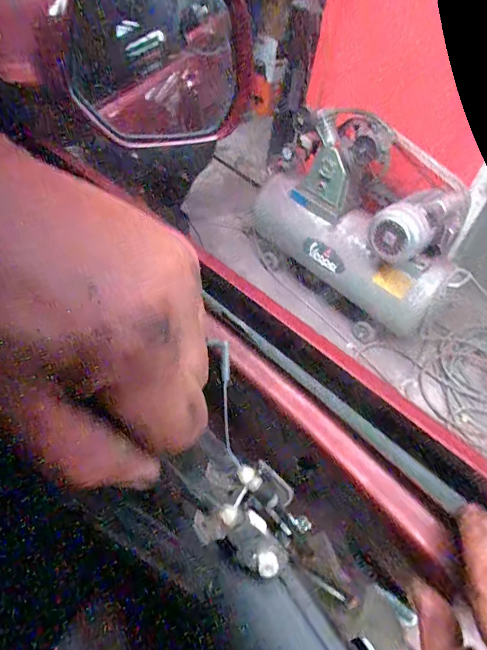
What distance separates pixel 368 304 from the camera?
171.0cm

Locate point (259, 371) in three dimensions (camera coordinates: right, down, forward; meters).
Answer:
(0.010, 0.030, 0.261)

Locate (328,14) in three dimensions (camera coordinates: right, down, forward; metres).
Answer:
(0.415, -1.523, 1.971)

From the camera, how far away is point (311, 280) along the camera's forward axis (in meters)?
1.816

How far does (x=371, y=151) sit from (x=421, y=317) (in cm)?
68.6

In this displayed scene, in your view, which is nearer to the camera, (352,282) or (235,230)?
(352,282)

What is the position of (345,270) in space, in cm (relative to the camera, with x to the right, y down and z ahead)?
(43.5, -23.4, 171.3)

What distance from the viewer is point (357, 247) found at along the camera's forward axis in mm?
1643

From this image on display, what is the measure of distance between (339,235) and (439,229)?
1.330 ft

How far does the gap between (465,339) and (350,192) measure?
83.0cm

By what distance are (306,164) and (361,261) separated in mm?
509

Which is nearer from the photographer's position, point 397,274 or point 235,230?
point 397,274

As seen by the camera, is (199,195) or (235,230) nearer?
(235,230)

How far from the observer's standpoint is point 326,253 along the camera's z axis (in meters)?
1.717

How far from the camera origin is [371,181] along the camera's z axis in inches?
65.32

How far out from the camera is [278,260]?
1999mm

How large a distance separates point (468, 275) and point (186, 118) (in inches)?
47.20

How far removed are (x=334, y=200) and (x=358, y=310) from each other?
1.590ft

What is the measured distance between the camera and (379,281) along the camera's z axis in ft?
5.387

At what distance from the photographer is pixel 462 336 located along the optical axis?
1790 millimetres

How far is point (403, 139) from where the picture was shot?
1541 mm

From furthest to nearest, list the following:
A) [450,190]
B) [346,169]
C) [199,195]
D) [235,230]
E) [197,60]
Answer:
[199,195] → [235,230] → [346,169] → [450,190] → [197,60]

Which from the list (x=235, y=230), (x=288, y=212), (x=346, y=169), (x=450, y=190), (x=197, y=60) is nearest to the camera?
(x=197, y=60)
